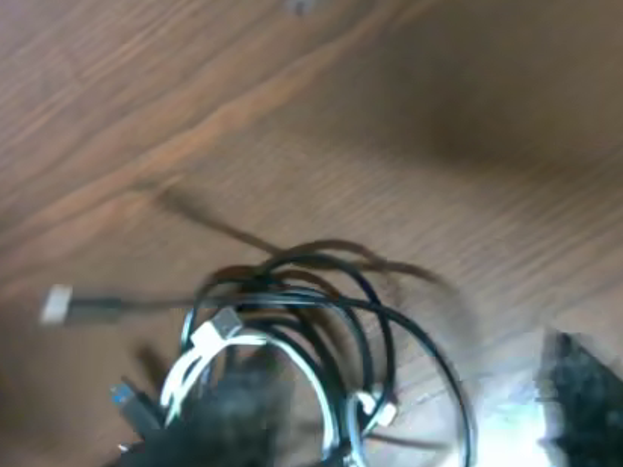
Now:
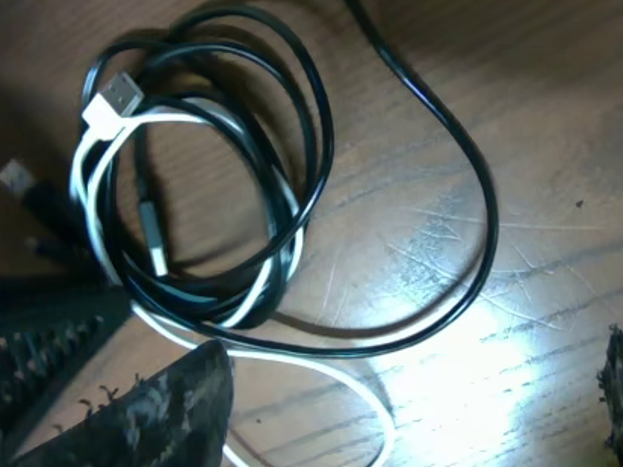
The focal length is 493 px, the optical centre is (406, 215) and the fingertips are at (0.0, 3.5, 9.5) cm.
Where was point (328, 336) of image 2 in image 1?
out of view
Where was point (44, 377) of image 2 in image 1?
out of view
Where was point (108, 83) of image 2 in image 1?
[215, 314]
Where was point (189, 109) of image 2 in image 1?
[276, 334]
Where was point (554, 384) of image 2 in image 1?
out of view
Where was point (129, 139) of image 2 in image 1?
[222, 355]
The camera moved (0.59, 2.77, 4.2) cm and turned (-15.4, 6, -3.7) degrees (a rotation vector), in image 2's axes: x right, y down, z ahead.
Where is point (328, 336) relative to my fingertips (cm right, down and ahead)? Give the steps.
Match in image 1: out of view, so can't triangulate
Estimated depth ≈ 22.2 cm
Right of the camera = (x - centre x) × depth / focal length = (328 - 406) × 22.2 / 493 = -3.5 cm
Down from the camera = (y - centre y) × depth / focal length = (336 - 215) × 22.2 / 493 = 5.4 cm
From the fingertips = (right, down, depth) - fingertips = (-3.5, 5.4, 22.2) - (0.0, 3.5, 9.5) = (-3.5, 1.9, 12.7) cm
Between the fingers? no
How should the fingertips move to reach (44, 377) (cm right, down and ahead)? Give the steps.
Match in image 1: out of view, so can't triangulate
Estimated depth ≈ 18.2 cm
Right of the camera ≈ -13.6 cm
Down from the camera ≈ 6.1 cm
From the fingertips = (right, down, depth) - fingertips = (-13.6, 6.1, 18.2) - (0.0, 3.5, 9.5) = (-13.6, 2.6, 8.7) cm
Between the fingers? no
